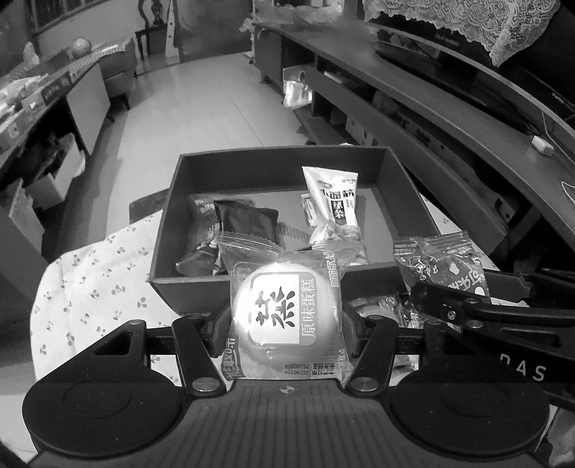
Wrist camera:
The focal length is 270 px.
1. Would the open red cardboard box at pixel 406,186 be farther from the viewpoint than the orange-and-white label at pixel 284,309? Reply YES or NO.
YES
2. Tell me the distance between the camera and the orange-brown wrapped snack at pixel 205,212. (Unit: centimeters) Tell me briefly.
30.8 cm or so.
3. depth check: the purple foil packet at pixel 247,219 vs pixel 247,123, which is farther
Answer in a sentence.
Pixel 247,123 is more distant.
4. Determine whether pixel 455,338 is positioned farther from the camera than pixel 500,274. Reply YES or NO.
NO
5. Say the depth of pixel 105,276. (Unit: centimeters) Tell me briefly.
27.2 cm or so.
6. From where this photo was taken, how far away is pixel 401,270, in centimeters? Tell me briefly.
About 15.4 cm from the camera.
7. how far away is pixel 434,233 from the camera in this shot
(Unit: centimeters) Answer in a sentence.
It's 25.0 cm away.
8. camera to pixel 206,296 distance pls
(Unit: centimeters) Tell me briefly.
Approximately 22.6 cm.
